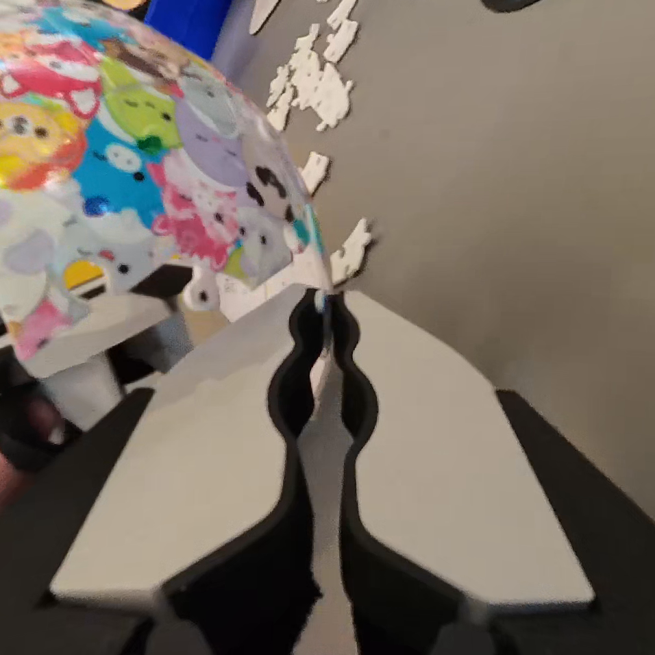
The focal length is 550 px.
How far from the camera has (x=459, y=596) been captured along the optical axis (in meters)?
0.06

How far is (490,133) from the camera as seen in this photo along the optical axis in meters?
0.21

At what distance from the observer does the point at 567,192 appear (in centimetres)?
16.8

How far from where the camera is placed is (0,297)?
0.243 feet

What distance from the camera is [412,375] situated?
0.322 feet

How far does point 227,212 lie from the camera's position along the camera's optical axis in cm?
9.4

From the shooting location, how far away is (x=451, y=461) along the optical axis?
8.0 cm

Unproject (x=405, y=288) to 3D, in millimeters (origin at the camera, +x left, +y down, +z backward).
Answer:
(-31, -15, -220)

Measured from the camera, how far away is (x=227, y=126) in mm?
102

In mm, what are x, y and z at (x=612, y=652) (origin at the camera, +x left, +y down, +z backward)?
(-30, 35, -58)

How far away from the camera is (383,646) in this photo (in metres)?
0.16
